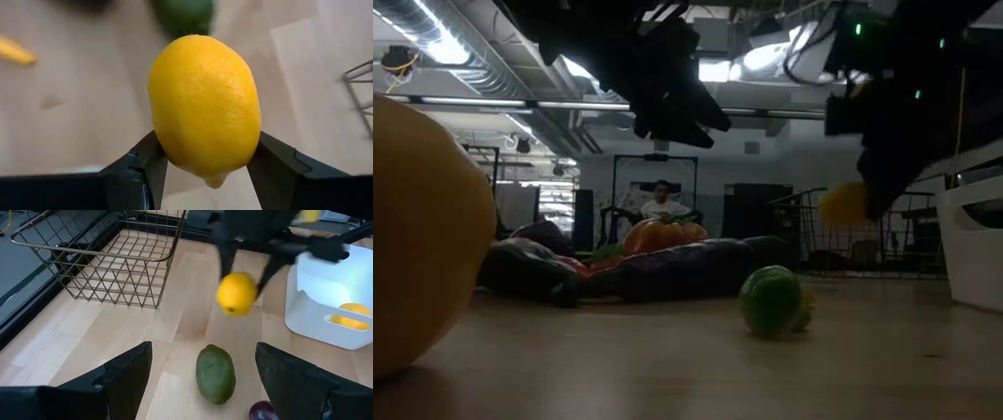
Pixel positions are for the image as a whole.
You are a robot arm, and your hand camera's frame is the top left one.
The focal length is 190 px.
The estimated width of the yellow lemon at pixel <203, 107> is 4.4 cm.
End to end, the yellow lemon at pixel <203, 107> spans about 6.9 cm.
